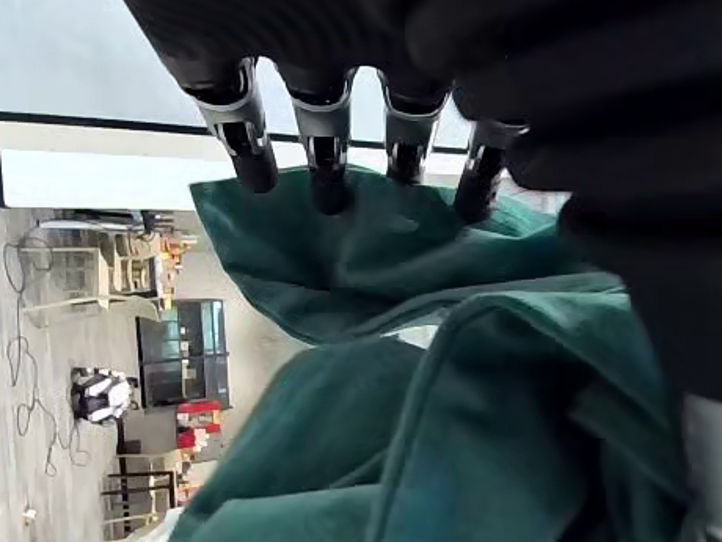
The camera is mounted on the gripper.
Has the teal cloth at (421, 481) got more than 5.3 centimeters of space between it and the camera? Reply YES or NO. YES
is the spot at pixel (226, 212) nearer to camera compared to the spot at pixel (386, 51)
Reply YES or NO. NO
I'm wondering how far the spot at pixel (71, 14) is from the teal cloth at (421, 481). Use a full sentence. The straight-line distance between the teal cloth at (421, 481) and the spot at pixel (71, 14) is 49.0 centimeters.
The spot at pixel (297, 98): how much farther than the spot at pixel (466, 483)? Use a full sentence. Subtracting the depth of the spot at pixel (466, 483) from that of the spot at pixel (297, 98) gives 4.1 centimeters.
